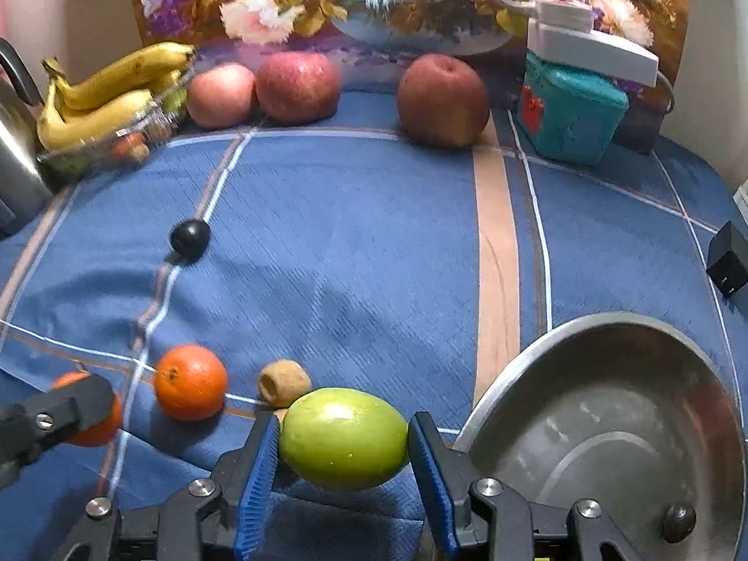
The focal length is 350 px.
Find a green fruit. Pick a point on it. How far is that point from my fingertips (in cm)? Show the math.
Where the fingertips would meet: at (343, 427), depth ~ 12.9 cm
Green fruit: at (343, 438), depth ~ 11.2 cm
Ahead = object depth - fingertip depth = 11.2 - 12.9 = -1.7 cm
Right of the fingertips ~ 0.0 cm
Down from the fingertips ~ -0.1 cm
Distance = sqrt(ahead**2 + right**2 + down**2) = sqrt((-1.7)**2 + 0.0**2 + (-0.1)**2) = 1.7 cm
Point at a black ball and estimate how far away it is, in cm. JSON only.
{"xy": [189, 236], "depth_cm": 21.4}
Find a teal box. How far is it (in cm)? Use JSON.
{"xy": [569, 110], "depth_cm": 19.4}
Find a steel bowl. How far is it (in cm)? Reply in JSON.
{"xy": [630, 349], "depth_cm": 15.2}
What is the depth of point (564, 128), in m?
0.211
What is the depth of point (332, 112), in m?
0.278
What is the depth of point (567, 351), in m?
0.150
